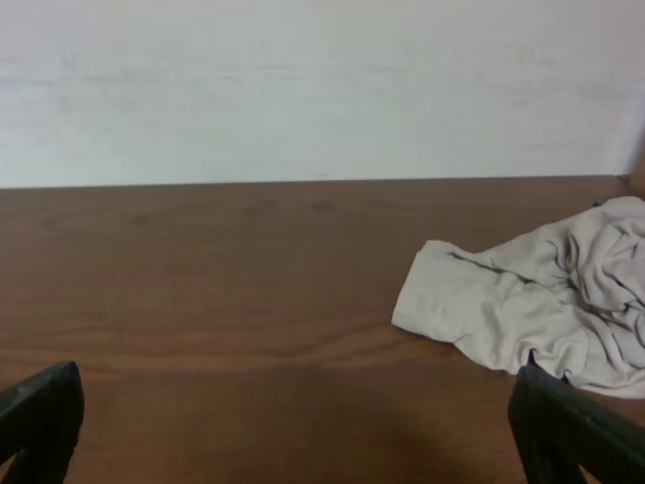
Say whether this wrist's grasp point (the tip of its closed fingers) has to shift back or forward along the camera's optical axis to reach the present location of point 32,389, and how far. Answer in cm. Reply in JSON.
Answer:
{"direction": "back", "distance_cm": 1.8}

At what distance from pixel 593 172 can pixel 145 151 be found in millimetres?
656

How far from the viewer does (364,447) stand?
268 millimetres

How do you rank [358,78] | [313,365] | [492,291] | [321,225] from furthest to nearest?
[358,78]
[321,225]
[492,291]
[313,365]

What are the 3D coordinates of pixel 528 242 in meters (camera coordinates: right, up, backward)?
(0.191, 0.000, -0.416)

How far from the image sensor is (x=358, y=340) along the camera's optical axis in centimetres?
34.8

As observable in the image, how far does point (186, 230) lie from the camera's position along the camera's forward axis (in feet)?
1.601

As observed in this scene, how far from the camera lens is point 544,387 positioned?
8.6cm

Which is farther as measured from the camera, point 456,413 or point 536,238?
point 536,238

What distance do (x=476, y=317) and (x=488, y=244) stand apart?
5.92 inches

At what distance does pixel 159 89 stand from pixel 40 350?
348 millimetres

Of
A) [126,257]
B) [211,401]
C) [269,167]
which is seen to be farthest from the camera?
[269,167]

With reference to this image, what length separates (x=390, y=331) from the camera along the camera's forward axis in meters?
0.359

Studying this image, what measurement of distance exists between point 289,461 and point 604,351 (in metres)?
0.237

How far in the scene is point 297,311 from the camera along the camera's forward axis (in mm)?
375

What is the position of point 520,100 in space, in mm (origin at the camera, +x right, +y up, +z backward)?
(268, 193, -606)

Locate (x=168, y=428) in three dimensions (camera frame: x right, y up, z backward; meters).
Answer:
(-0.098, -0.118, -0.270)

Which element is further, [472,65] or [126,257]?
[472,65]

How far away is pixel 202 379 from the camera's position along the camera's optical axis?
1.002 ft

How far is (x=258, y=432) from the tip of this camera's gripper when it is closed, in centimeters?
20.0

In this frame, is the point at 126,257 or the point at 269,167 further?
the point at 269,167

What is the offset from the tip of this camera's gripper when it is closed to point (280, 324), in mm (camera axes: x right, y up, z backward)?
(-29, -34, -264)

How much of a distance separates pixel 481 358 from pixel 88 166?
20.93 inches

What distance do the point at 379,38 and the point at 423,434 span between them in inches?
17.94

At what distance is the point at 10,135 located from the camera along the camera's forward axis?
53.5cm

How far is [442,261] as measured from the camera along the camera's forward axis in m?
0.425

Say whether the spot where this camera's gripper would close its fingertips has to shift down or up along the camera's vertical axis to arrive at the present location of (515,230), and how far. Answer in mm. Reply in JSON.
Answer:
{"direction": "up", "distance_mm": 48}
